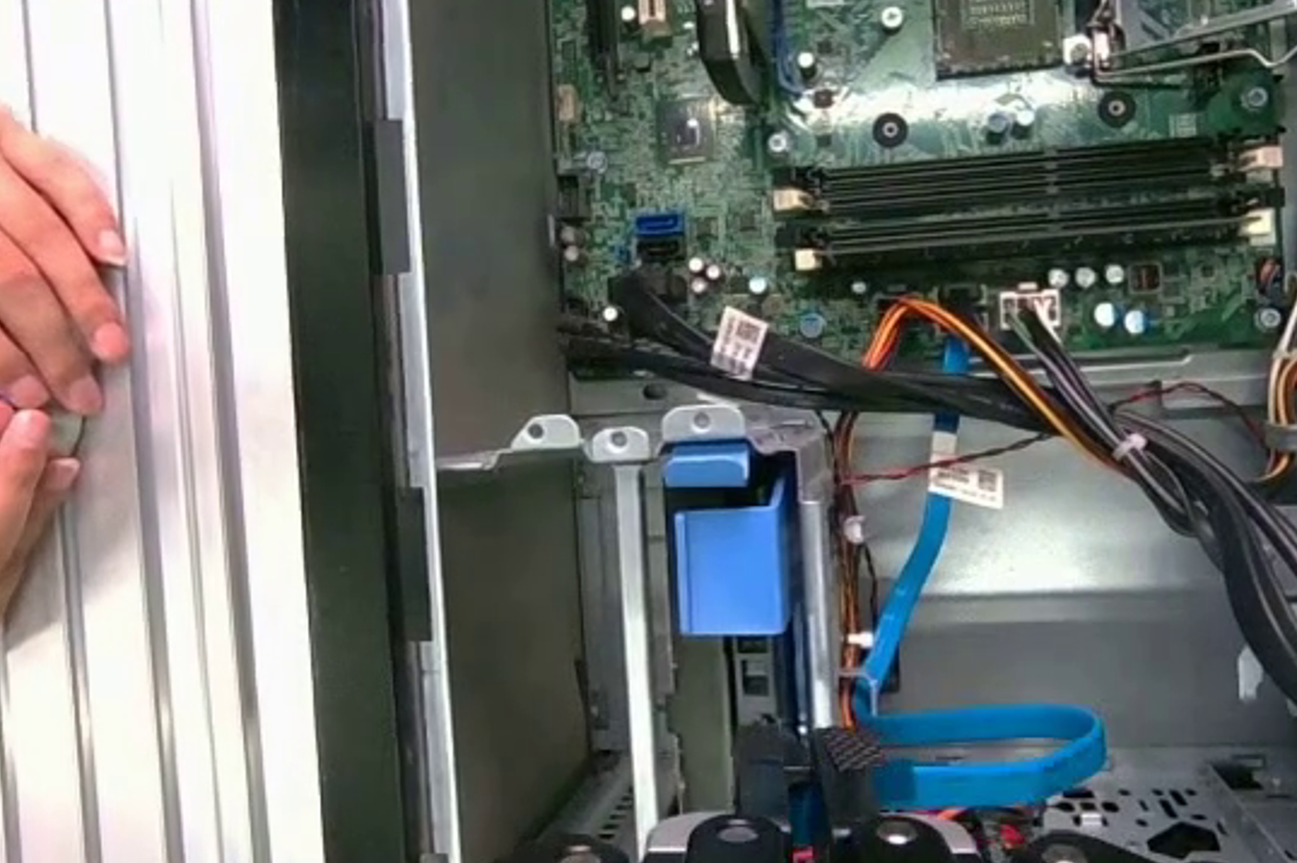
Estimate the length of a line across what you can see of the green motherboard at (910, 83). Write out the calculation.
Real size ≈ 24.7 cm
Endpoints: (558, 83), (1276, 83)
Size in pixels = 1276 - 558 = 718 px
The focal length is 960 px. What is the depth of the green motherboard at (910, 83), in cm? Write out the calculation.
Distance = focal length × real size / size in pixels = 960 × 24.7 / 718 = 33.0 cm
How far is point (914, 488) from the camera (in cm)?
34.9
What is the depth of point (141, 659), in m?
0.403
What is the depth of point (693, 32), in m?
0.343
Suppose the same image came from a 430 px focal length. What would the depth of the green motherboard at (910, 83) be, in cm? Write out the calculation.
Distance = focal length × real size / size in pixels = 430 × 24.7 / 718 = 14.8 cm
